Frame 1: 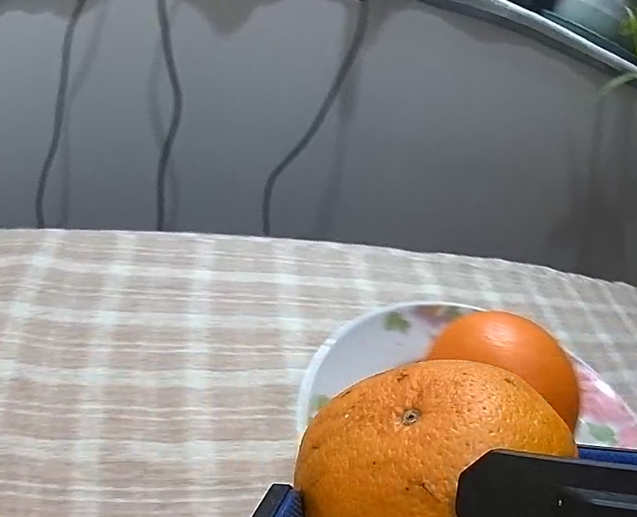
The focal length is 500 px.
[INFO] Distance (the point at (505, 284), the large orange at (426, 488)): 12 inches.
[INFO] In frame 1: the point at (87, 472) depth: 7 inches.
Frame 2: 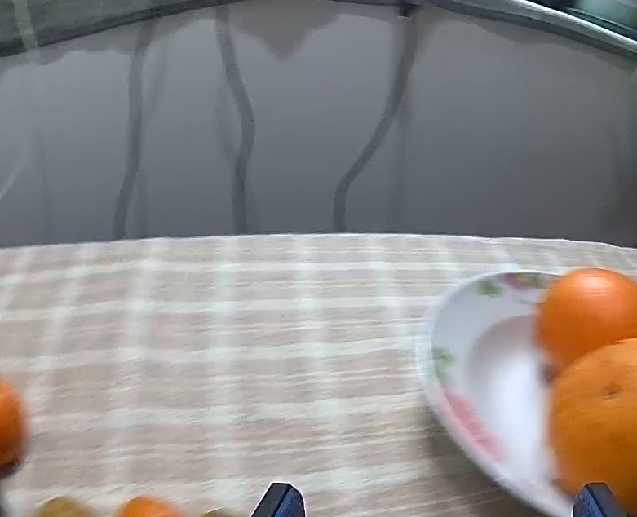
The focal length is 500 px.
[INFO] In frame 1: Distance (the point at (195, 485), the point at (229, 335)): 3 inches.
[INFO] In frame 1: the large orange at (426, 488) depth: 4 inches.
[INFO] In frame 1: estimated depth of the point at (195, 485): 7 inches.
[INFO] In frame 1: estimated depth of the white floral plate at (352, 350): 9 inches.
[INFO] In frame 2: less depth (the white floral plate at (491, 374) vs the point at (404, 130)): The white floral plate at (491, 374).
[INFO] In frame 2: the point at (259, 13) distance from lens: 17 inches.
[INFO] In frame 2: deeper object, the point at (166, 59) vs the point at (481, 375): The point at (166, 59).
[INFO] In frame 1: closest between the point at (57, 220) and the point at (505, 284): The point at (505, 284).
